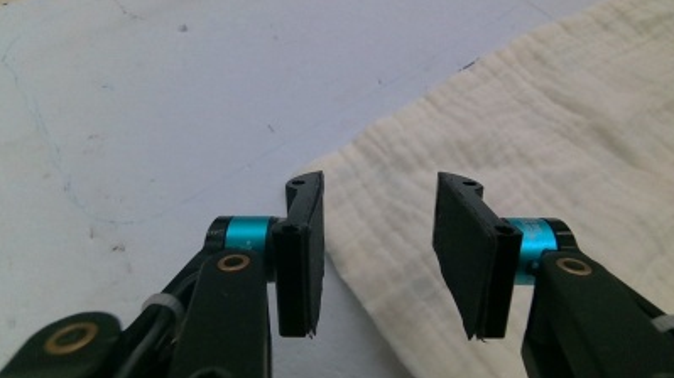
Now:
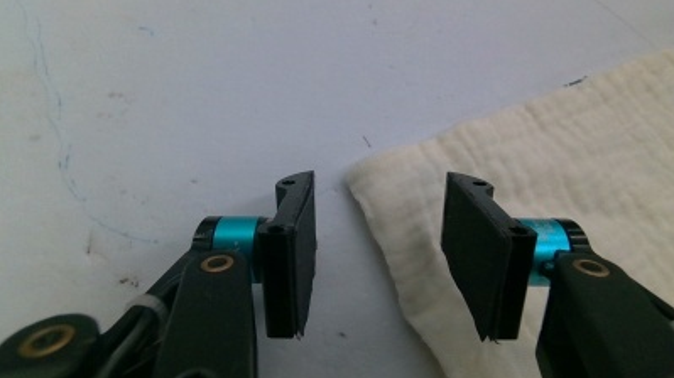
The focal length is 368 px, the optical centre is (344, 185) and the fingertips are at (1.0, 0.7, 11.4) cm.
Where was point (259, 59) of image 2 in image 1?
[192, 90]
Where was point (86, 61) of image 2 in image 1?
[70, 118]
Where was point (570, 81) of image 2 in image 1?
[463, 66]
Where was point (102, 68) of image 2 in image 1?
[81, 120]
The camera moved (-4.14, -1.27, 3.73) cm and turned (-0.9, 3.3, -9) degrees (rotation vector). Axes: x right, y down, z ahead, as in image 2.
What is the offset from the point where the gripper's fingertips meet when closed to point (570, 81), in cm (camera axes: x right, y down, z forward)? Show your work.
Same point in image 1: (463, 66)
Lens distortion: small
Without the rotation = (463, 66) rotated by (0.9, -3.3, 9) degrees = (458, 80)
Disparity in x = 458 - 570 = -112 px
Pixels from centre = 458 - 344 = 114 px
Depth = (focal length * move right - pixels from centre * move ahead) / disparity = (368 * (-4.14) - 114 * 3.73) / (-112) = (-1523.52 - 425.22) / (-112) = -1948.74 / (-112) = 17.4 cm
Right of the camera = (x - centre x) * depth / focal length = (570 - 344) * 17.4 / 368 = 10.7 cm
Down from the camera = (y - centre y) * depth / focal length = (81 - 185) * 17.4 / 368 = -4.9 cm
From the fingertips = (right, down, depth) - fingertips = (10.7, -4.9, 17.4) - (1.0, 0.7, 11.4) = (9.7, -5.6, 6.0) cm
Is that point where the fingertips would close? no
